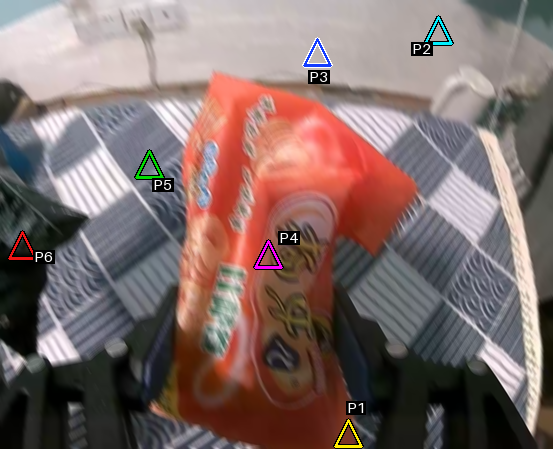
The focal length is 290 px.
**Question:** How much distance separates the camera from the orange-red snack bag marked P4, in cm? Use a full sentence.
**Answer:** The orange-red snack bag marked P4 appears at a camera distance of 8.9 cm.

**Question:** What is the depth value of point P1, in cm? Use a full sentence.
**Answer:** In this image, the depth of point P1 is roughly 9.0 cm.

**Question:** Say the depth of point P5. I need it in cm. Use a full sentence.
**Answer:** Along the camera's viewing axis, point P5 is 28.3 cm out.

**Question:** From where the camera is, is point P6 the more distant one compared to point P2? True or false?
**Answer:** false

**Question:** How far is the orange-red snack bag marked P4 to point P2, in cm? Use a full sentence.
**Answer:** Between the orange-red snack bag marked P4 and point P2, the distance is 85.2 cm.

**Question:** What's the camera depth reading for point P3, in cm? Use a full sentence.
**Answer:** From the viewpoint of this photo, point P3 is 70.6 cm away.

